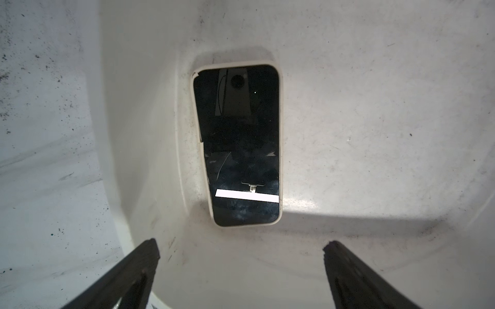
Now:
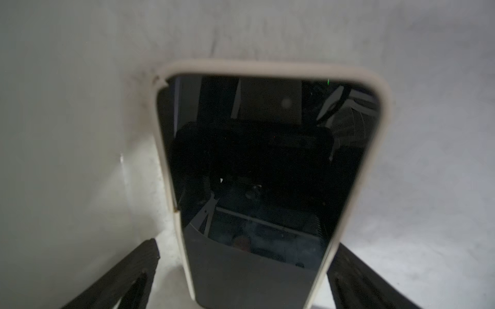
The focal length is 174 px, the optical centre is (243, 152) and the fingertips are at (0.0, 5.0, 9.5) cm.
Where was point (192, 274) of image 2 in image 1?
[210, 193]
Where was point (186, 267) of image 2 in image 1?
[207, 186]
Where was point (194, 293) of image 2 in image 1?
[212, 211]
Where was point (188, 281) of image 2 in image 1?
[208, 199]
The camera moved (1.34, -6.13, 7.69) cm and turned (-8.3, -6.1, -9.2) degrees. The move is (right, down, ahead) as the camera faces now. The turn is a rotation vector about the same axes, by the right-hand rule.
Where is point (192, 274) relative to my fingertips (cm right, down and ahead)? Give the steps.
Same point in image 1: (210, 193)
Lens distortion: small
Without the rotation = (210, 193) rotated by (8.3, 6.1, 9.2) degrees = (225, 163)
Parallax in y = 163 − 274 = -111 px
Pixels from centre = 163 − 152 = 11 px
Depth = (focal length × move down − pixels from centre × move ahead) ÷ parallax = (174 × (-6.13) − 11 × 7.69) ÷ (-111) = (-1066.62 − 84.59) ÷ (-111) = -1151.21 ÷ (-111) = 10.4 cm
Right of the camera ≈ -3.0 cm
Down from the camera ≈ 6.9 cm
Offset = (right, down, depth) − fingertips = (-3.0, 6.9, 10.4) − (0.0, 5.0, 9.5) = (-3.0, 1.9, 0.9) cm
Between the fingers? no
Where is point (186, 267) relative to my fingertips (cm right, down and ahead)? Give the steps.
Same point in image 1: (207, 186)
Lens distortion: small
Without the rotation = (207, 186) rotated by (8.3, 6.1, 9.2) degrees = (224, 156)
Parallax in y = 156 − 267 = -111 px
Pixels from centre = 156 − 152 = 4 px
Depth = (focal length × move down − pixels from centre × move ahead) ÷ parallax = (174 × (-6.13) − 4 × 7.69) ÷ (-111) = (-1066.62 − 30.76) ÷ (-111) = -1097.38 ÷ (-111) = 9.9 cm
Right of the camera ≈ -3.2 cm
Down from the camera ≈ 6.2 cm
Offset = (right, down, depth) − fingertips = (-3.2, 6.2, 9.9) − (0.0, 5.0, 9.5) = (-3.2, 1.2, 0.4) cm
Between the fingers? maybe
